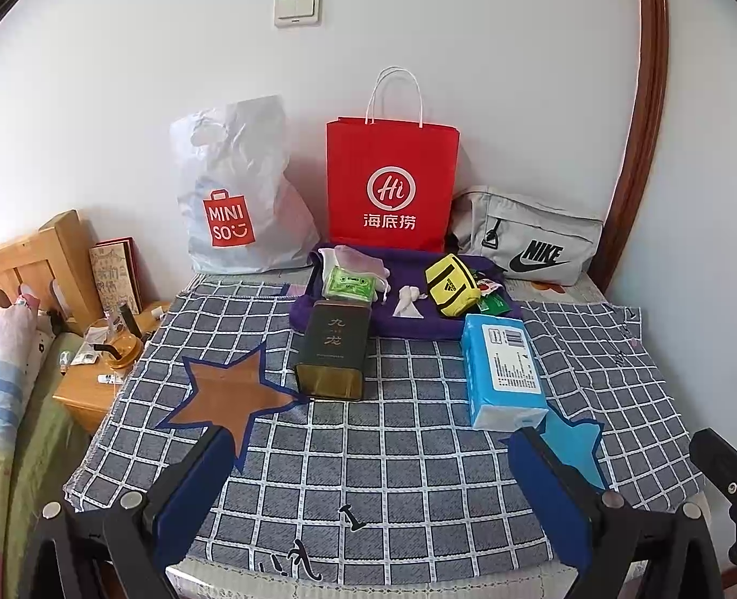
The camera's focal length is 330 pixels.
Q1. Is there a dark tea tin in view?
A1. Yes.

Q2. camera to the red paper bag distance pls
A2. From where the picture was taken, the red paper bag is about 22.2 in away.

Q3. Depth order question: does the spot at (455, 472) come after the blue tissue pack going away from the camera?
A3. No.

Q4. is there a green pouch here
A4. Yes.

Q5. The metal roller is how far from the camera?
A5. I can't spot any metal roller.

